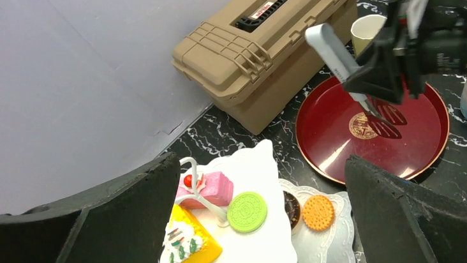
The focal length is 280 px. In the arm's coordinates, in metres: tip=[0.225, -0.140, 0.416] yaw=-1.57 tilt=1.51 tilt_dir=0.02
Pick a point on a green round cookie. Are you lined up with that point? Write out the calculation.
Green round cookie: at (247, 210)
Going straight down, the gripper lands at: (326, 255)
Gap right in the image ≈ -0.064 m
Gap up in the image ≈ 0.025 m
Image right, in the arm's axes = (cos(yaw), sin(yaw)) = (cos(-1.57), sin(-1.57)) = (0.001, -1.000)
Image up, in the arm's axes = (-sin(yaw), cos(yaw)) = (1.000, 0.001)
Move = gap right × image right + gap up × image up = -0.064 × (0.001, -1.000) + 0.025 × (1.000, 0.001) = (0.025, 0.064) m
Target = tip + move = (0.225, -0.140) + (0.025, 0.064) = (0.250, -0.076) m
Length of the move = √(0.025² + 0.064²) = 0.069 m
Lined up (within 0.02 m)? 0.069 ≥ 0.02, so no
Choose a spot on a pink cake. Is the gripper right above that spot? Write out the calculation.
Pink cake: at (215, 185)
Going straight down, the gripper lands at: (326, 255)
Gap right in the image ≈ -0.093 m
Gap up in the image ≈ 0.049 m
Image right, in the arm's axes = (cos(yaw), sin(yaw)) = (cos(-1.57), sin(-1.57)) = (0.001, -1.000)
Image up, in the arm's axes = (-sin(yaw), cos(yaw)) = (1.000, 0.001)
Move = gap right × image right + gap up × image up = -0.093 × (0.001, -1.000) + 0.049 × (1.000, 0.001) = (0.049, 0.093) m
Target = tip + move = (0.225, -0.140) + (0.049, 0.093) = (0.274, -0.047) m
Length of the move = √(0.049² + 0.093²) = 0.105 m
Lined up (within 0.02 m)? 0.105 ≥ 0.02, so no
